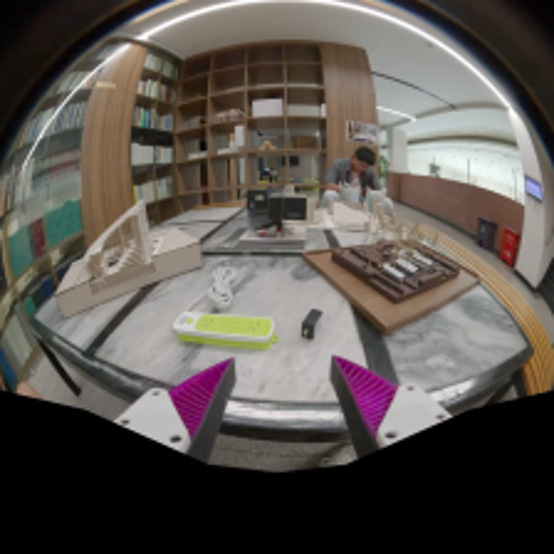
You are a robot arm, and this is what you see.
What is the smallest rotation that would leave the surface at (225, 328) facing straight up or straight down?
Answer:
approx. 2°
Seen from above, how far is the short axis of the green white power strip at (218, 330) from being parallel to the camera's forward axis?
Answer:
approx. 4°
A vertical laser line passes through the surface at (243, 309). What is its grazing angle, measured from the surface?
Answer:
approx. 90°
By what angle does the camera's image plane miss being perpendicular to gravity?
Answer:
approx. 62°
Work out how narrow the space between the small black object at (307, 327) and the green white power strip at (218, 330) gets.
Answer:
approx. 47 millimetres
